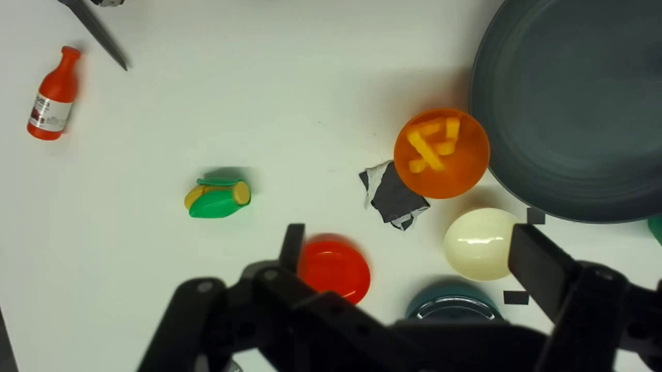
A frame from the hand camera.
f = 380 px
measured depth of the grey plate at [569, 119] (inches)	14.4
Euclidean the grey plate at [569, 119]–the cream bowl at [479, 247] (inches)	6.3
the orange cup at [460, 167] distance from lens (inches)	12.7
lens-to-point at [398, 199] distance (inches)	16.3
the point at [549, 62] vs the cream bowl at [479, 247] nearer	point at [549, 62]
measured depth of the point at [76, 246] (inches)	20.3
the point at [270, 29] z distance from camera (inches)	15.1
